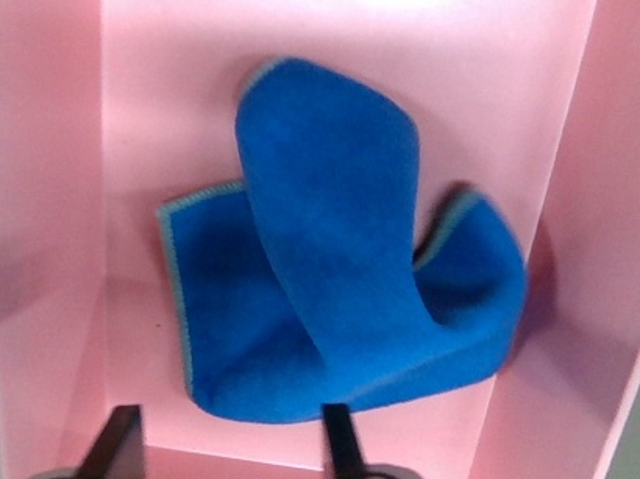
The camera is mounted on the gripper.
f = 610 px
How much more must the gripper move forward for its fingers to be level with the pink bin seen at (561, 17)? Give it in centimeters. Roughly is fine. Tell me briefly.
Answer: The axial distance from the jaws to the pink bin seen at (561, 17) is 11 centimeters.
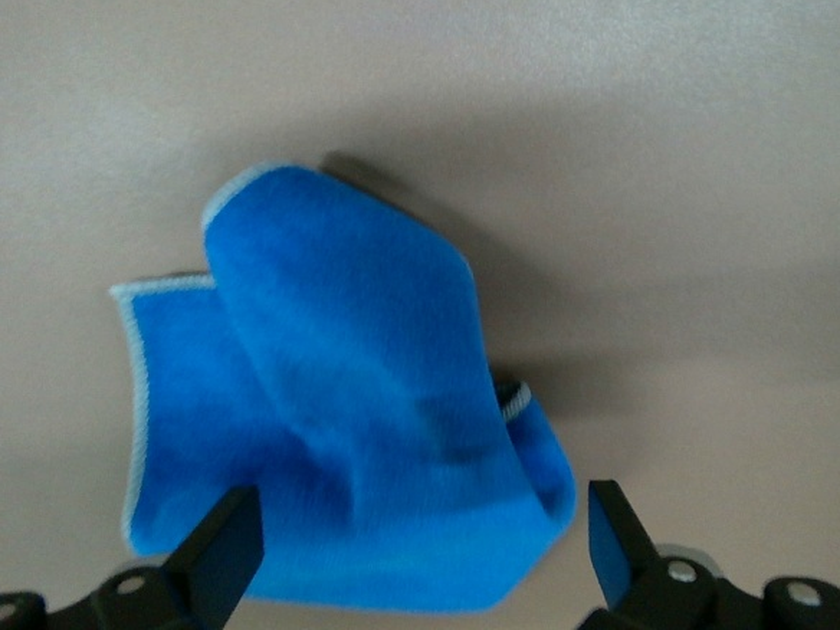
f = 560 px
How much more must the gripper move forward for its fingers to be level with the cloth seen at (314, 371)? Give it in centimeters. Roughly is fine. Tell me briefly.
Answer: The axial distance from the jaws to the cloth seen at (314, 371) is 4 centimeters.
